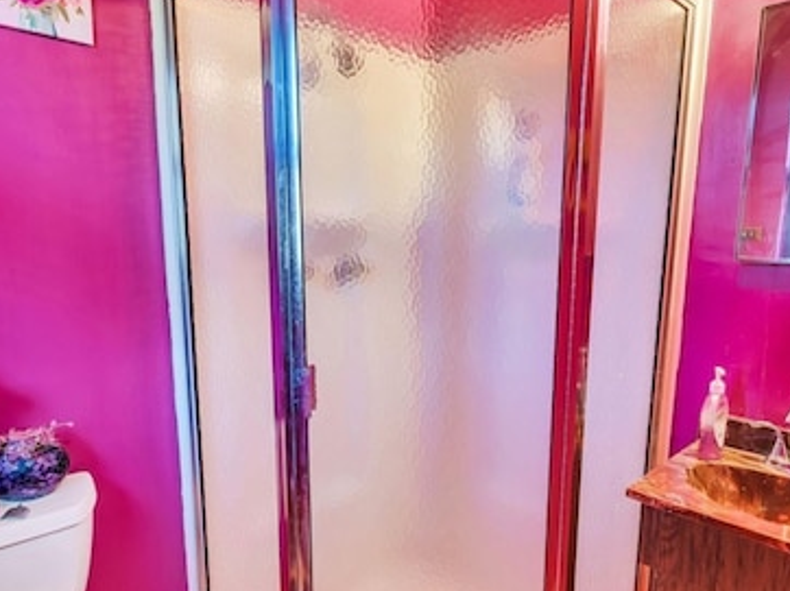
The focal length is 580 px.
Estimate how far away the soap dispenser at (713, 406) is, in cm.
150.9
